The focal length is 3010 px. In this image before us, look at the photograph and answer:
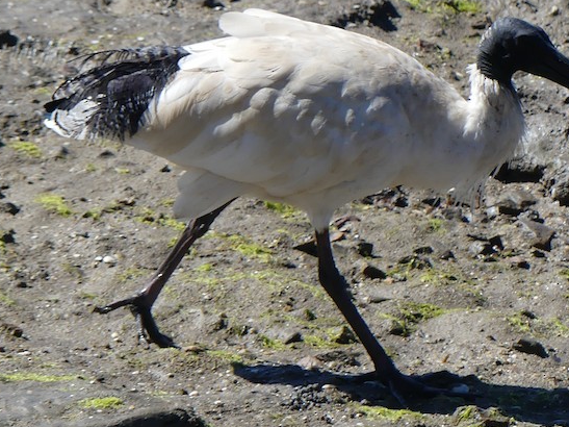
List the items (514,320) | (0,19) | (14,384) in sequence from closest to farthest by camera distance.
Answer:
(14,384)
(514,320)
(0,19)

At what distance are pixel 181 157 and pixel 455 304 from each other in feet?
5.79

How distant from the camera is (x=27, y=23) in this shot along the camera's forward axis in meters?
18.3

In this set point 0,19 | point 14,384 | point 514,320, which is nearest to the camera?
point 14,384

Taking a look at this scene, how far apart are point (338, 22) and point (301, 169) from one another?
253 inches

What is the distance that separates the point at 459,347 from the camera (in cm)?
1330

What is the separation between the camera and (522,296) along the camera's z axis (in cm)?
1420

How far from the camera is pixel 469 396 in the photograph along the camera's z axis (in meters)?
12.2

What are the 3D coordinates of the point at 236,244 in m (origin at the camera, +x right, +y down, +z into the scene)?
(-0.24, 0.15, 14.94)

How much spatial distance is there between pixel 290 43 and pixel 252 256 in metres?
2.07

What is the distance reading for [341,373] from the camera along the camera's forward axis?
12.8 m

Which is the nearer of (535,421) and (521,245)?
(535,421)

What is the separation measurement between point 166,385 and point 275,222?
3272 millimetres

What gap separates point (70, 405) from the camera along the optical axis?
10984mm

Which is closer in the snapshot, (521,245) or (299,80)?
(299,80)

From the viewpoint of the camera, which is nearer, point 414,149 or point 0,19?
point 414,149

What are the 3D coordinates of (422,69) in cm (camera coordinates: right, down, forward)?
(61, -63, 1320)

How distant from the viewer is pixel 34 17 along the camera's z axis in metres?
18.4

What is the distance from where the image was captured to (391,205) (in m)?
15.7

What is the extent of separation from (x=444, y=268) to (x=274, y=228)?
1.07 meters

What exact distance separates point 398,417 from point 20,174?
181 inches

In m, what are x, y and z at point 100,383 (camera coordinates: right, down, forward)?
(-0.71, 0.66, 11.72)

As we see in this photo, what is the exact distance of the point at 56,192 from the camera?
1559cm
